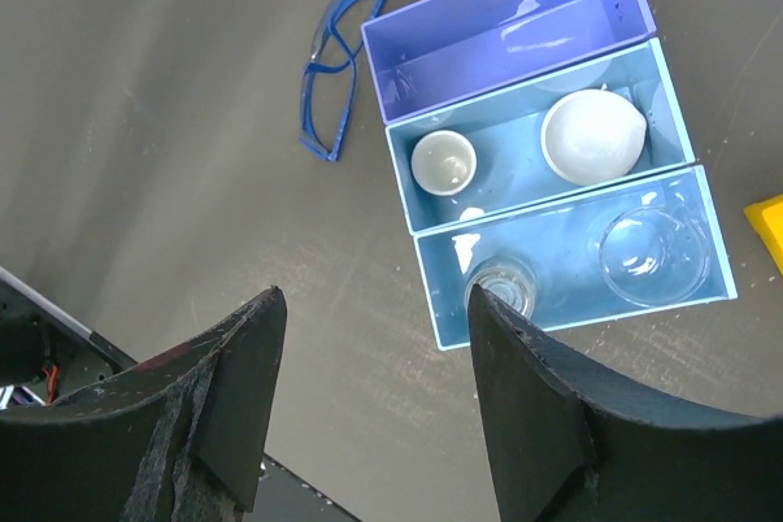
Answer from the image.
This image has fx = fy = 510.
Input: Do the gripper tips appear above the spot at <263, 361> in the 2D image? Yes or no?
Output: Yes.
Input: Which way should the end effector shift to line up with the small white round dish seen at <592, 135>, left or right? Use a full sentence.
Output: The small white round dish seen at <592, 135> is positioned to the gripper's right.
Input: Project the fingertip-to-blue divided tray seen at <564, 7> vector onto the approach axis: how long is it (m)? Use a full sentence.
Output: In the pointing direction, the distance still to close between the jaws and the blue divided tray seen at <564, 7> is 0.285 m.
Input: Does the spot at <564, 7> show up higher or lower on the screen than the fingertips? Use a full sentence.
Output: The spot at <564, 7> is higher in the picture.
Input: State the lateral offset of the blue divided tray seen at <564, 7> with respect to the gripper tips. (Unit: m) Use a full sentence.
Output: Relative to the jaws, the side-to-side position of the blue divided tray seen at <564, 7> is 0.133 m to the right.
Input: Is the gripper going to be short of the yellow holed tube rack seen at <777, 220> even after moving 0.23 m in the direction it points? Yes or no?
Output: No
